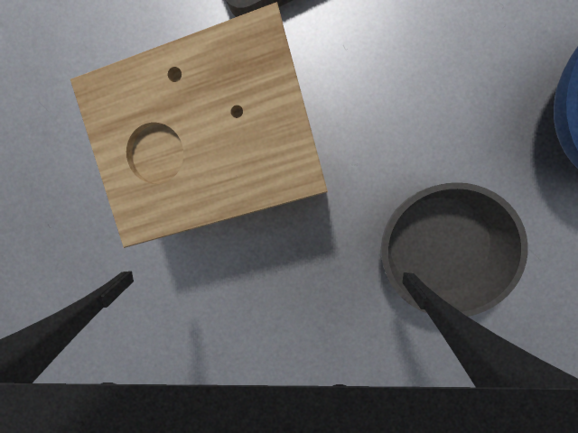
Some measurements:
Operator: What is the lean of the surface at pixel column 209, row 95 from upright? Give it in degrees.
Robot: 90°.
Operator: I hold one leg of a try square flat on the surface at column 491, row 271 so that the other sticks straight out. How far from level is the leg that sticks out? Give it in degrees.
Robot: 23°.
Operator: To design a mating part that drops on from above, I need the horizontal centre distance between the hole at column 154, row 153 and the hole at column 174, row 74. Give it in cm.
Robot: 3 centimetres.
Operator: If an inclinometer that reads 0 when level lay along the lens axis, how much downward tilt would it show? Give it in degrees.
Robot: 81°.
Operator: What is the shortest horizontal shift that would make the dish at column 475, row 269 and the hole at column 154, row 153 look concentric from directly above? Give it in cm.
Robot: 14 centimetres.
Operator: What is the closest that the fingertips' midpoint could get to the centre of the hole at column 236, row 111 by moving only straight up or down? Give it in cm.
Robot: 7 centimetres.
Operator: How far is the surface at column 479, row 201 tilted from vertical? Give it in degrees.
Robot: 18°.
